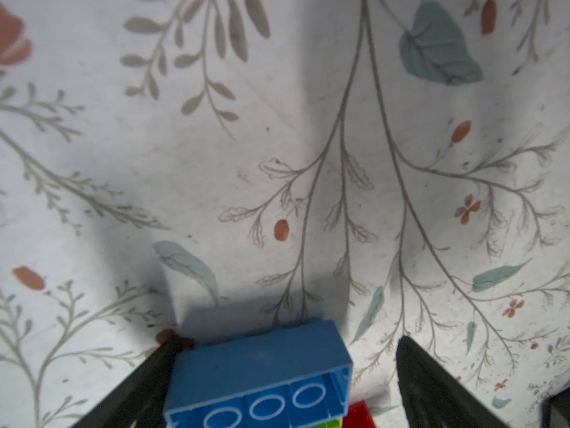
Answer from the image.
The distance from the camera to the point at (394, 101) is 7.5 cm.
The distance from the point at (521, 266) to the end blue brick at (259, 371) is 14.1 cm.
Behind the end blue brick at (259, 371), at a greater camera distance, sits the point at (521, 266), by 4.2 cm.
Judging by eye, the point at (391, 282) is 10.7 cm from the camera.
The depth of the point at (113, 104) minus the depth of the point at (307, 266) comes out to -3.4 cm.
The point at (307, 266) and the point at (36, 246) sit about 8.5 cm from each other.
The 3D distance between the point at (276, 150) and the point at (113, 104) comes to 4.3 cm.
